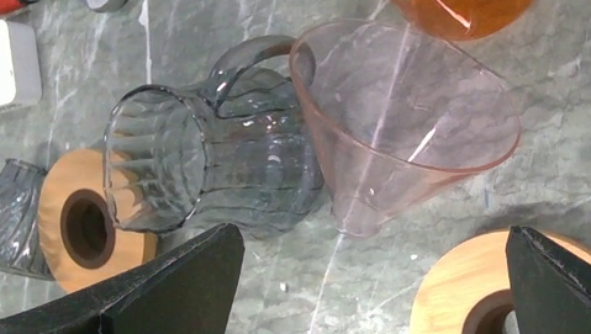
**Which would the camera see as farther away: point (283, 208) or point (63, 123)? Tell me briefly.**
Looks like point (63, 123).

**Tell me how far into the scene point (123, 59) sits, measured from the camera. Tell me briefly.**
44.2 centimetres, roughly.

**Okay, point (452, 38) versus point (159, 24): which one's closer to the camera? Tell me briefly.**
Point (452, 38).

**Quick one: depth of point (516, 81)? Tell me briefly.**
26.9 centimetres, roughly.

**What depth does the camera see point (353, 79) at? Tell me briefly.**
Somewhere near 32.7 centimetres.

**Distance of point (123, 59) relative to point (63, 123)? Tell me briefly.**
9.0 centimetres or so.

